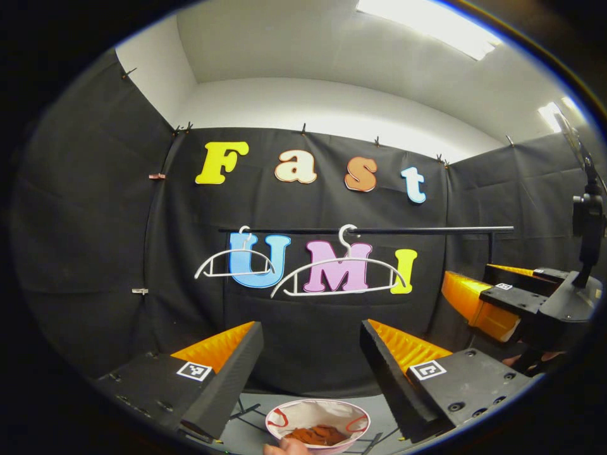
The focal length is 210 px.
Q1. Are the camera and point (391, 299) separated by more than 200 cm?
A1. No

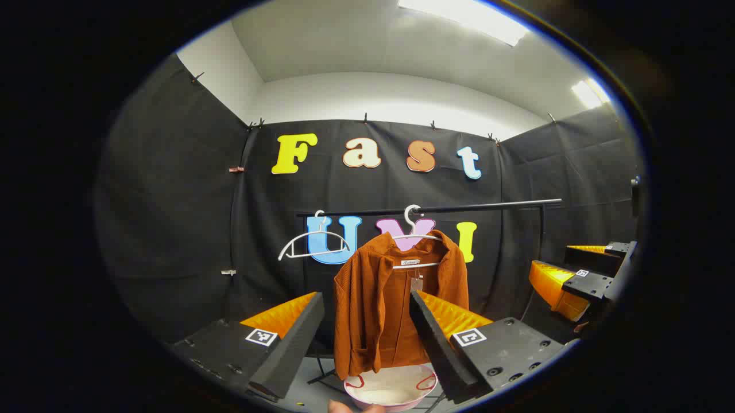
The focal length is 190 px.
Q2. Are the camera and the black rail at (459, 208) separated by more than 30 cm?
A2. Yes

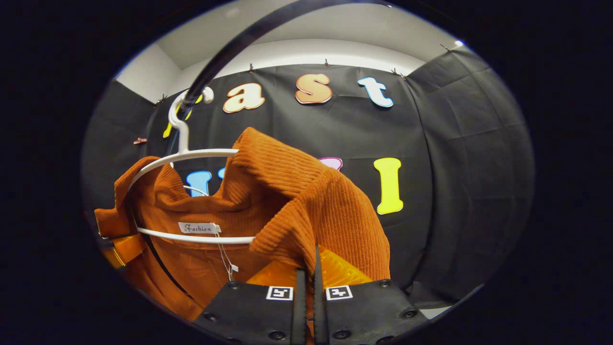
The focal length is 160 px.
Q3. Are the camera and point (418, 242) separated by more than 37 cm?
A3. Yes

